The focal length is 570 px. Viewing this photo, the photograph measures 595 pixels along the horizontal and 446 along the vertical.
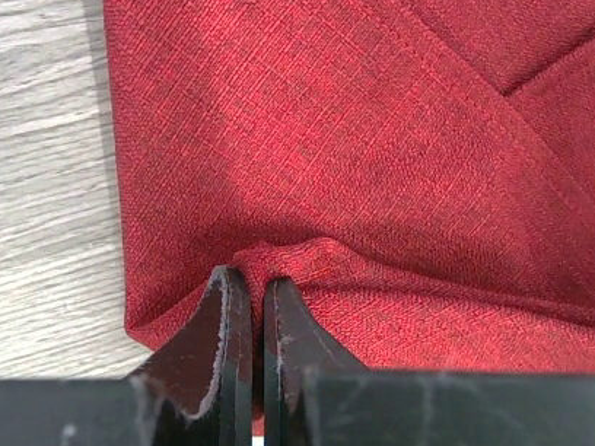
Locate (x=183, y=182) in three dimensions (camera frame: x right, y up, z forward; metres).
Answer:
(-0.030, 0.011, 0.151)

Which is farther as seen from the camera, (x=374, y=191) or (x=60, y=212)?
(x=374, y=191)

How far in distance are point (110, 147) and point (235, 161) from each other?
0.033m

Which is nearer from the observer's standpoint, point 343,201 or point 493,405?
point 493,405

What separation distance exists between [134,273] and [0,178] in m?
0.042

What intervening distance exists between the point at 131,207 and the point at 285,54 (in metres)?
0.058

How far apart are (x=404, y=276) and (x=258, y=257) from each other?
0.048 meters

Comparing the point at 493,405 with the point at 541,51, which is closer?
the point at 493,405

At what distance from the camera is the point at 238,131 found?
0.504 feet

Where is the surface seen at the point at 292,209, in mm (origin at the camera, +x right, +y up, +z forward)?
(-2, 4, 162)

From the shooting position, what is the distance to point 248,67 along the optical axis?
152mm

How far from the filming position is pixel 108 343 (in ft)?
0.516

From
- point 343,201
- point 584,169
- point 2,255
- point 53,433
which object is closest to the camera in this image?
point 53,433

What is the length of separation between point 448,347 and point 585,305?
2.30 inches

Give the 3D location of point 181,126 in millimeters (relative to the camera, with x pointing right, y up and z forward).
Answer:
(-30, 25, 149)

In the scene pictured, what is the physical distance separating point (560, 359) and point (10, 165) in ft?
0.574

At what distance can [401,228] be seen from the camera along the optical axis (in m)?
0.173

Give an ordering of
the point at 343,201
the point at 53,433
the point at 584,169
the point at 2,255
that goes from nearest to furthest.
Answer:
the point at 53,433 → the point at 2,255 → the point at 343,201 → the point at 584,169

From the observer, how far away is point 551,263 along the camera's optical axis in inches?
7.56

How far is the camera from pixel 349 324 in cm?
16.5

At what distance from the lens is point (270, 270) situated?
5.88 inches

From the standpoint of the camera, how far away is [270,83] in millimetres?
155

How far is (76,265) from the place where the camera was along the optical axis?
151 millimetres
